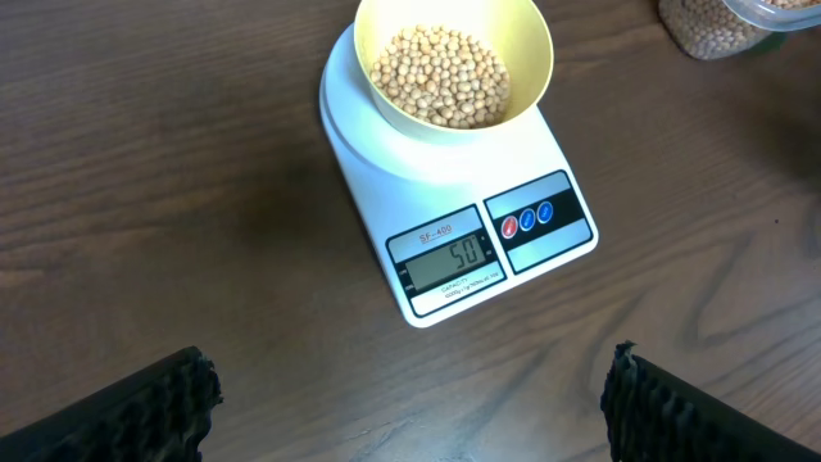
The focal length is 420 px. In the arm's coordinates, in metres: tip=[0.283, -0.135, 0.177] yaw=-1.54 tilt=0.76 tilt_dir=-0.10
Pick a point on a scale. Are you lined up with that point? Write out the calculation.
Scale: at (475, 212)
Spot straight below the gripper: (375, 366)
Offset right in the image ≈ 0.062 m
Offset up in the image ≈ 0.099 m
Image right, in the arm's axes = (cos(yaw), sin(yaw)) = (cos(-1.54), sin(-1.54)) = (0.031, -1.000)
Image up, in the arm's axes = (-sin(yaw), cos(yaw)) = (1.000, 0.031)
Move = offset right × image right + offset up × image up = 0.062 × (0.031, -1.000) + 0.099 × (1.000, 0.031) = (0.101, -0.059) m
New position = tip + move = (0.283, -0.135) + (0.101, -0.059) = (0.384, -0.194) m
Distance to move = √(0.101² + (-0.059)²) = 0.117 m
Lined up (within 0.02 m)? 0.117 ≥ 0.02, so no
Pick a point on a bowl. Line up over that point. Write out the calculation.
Bowl: at (506, 23)
Spot straight below the gripper: (375, 366)
Offset right in the image ≈ 0.075 m
Offset up in the image ≈ 0.216 m
Image right, in the arm's axes = (cos(yaw), sin(yaw)) = (cos(-1.54), sin(-1.54)) = (0.031, -1.000)
Image up, in the arm's axes = (-sin(yaw), cos(yaw)) = (1.000, 0.031)
Move = offset right × image right + offset up × image up = 0.075 × (0.031, -1.000) + 0.216 × (1.000, 0.031) = (0.218, -0.068) m
New position = tip + move = (0.283, -0.135) + (0.218, -0.068) = (0.501, -0.203) m
Distance to move = √(0.218² + (-0.068)²) = 0.228 m
Lined up already (within 0.02 m)? 0.228 ≥ 0.02, so no
